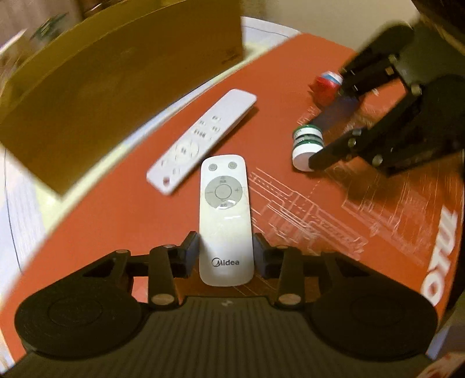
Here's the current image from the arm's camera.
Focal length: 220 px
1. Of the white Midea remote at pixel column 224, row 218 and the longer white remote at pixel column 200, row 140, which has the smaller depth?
the white Midea remote
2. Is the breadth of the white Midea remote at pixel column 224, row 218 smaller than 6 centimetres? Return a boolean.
true
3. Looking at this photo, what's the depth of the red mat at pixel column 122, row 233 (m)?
0.186 metres
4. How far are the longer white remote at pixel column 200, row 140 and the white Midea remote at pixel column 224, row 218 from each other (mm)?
89 millimetres
